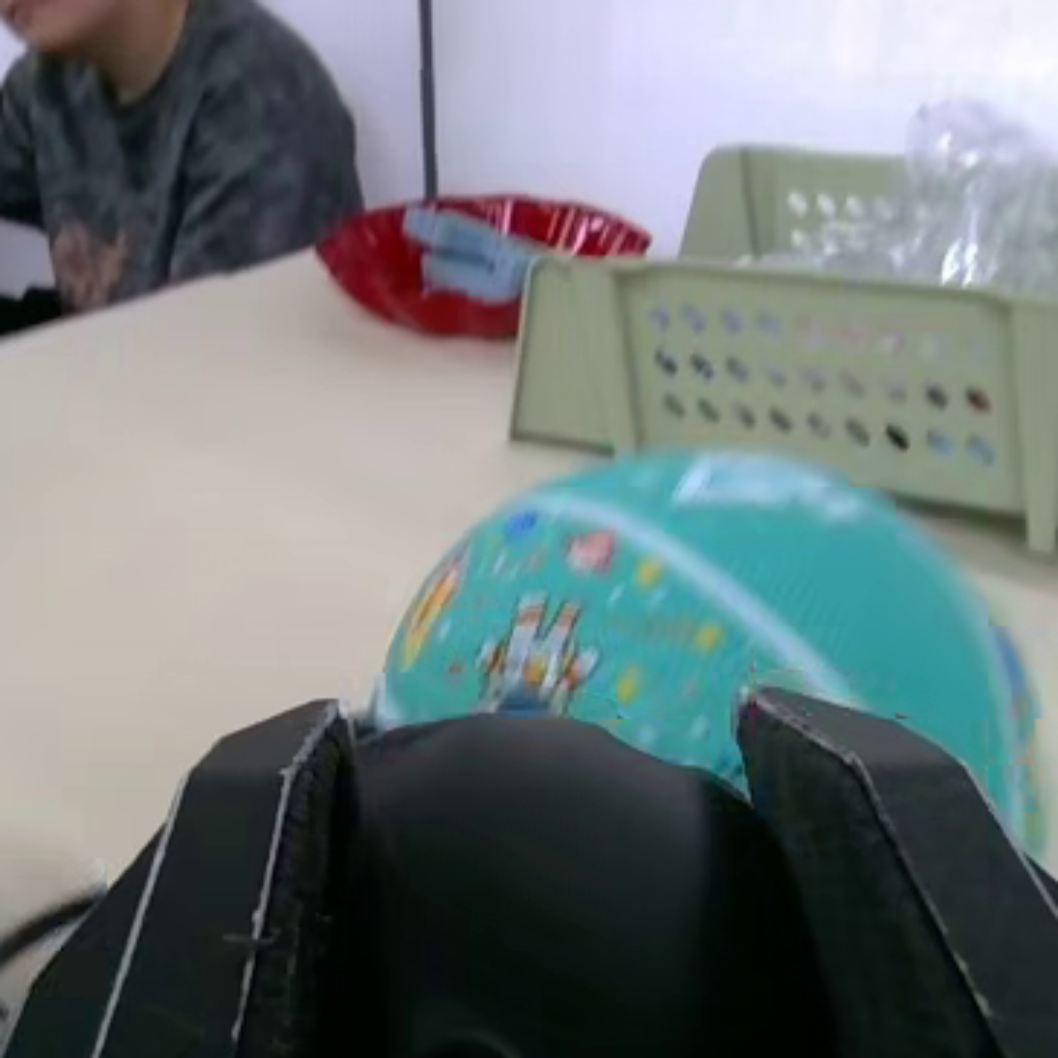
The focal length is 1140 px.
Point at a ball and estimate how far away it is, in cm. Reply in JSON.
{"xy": [653, 586], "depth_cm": 24.5}
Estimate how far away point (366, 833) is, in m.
0.082
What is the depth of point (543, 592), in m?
0.258
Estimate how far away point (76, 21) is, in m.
1.125
